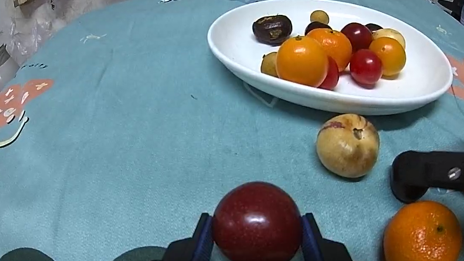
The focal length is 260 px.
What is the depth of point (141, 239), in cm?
13.0
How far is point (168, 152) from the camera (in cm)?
17.4
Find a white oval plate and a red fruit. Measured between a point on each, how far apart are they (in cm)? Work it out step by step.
White oval plate: at (424, 79), depth: about 22.0 cm
Red fruit: at (256, 219), depth: about 10.4 cm
Difference across the image: about 20.1 cm
Depth difference = 22.0 - 10.4 = 11.6 cm
Distance = sqrt(difference across the image^2 + depth difference^2) = sqrt(20.1^2 + 11.6^2) = 23.2 cm
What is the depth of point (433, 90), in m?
0.188
